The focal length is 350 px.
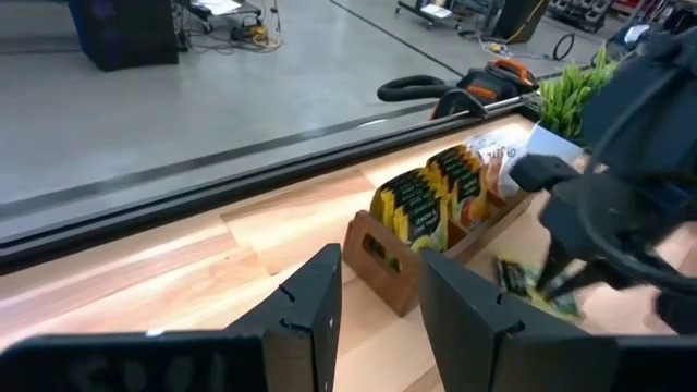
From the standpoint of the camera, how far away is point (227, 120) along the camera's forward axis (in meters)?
1.96

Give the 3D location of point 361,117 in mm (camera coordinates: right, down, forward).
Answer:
(59, -519, 2230)

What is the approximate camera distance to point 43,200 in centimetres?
133.3

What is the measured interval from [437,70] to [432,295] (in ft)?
10.77

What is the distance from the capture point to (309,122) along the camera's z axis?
208.5 centimetres

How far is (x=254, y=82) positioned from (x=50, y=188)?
1.32 m

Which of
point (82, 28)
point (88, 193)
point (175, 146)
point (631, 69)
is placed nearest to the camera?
point (631, 69)

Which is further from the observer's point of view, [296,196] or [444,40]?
[444,40]

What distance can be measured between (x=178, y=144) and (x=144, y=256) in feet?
5.31

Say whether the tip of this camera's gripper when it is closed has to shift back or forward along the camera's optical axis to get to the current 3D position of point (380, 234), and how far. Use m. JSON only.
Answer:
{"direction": "forward", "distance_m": 0.167}

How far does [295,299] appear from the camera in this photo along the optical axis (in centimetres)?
7.0

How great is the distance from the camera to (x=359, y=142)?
1.467 feet

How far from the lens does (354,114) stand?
7.351 ft

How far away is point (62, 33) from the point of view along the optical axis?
2347 millimetres

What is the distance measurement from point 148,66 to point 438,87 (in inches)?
71.60

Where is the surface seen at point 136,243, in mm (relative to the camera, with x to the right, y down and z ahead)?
(-184, 38, 300)

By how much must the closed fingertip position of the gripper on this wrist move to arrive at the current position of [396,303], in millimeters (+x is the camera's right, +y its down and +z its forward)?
(27, 67, 182)

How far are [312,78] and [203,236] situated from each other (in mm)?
2387

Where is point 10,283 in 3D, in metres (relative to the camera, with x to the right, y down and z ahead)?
(-0.250, 0.062, 0.256)

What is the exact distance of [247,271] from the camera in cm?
29.9

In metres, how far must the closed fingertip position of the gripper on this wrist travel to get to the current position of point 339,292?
0.02

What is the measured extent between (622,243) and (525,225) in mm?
175

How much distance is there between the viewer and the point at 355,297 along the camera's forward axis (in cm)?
30.0

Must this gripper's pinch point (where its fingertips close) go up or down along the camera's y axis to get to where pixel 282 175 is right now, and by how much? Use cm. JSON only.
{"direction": "up", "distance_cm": 4.4}

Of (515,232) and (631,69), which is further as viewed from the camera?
(515,232)

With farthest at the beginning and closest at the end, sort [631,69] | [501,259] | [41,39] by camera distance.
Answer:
[41,39] > [501,259] > [631,69]

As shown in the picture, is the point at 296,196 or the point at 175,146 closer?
the point at 296,196
